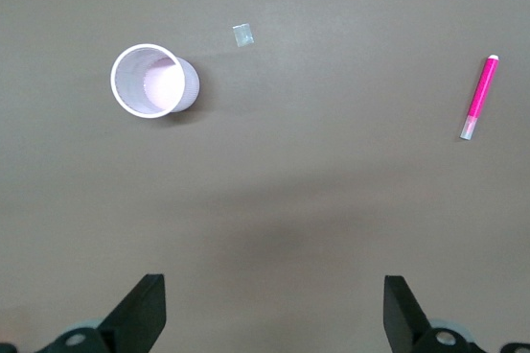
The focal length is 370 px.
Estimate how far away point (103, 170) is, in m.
0.556
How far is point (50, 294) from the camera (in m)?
0.582
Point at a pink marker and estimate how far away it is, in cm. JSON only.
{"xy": [486, 77], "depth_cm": 55.1}
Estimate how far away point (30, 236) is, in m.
0.567
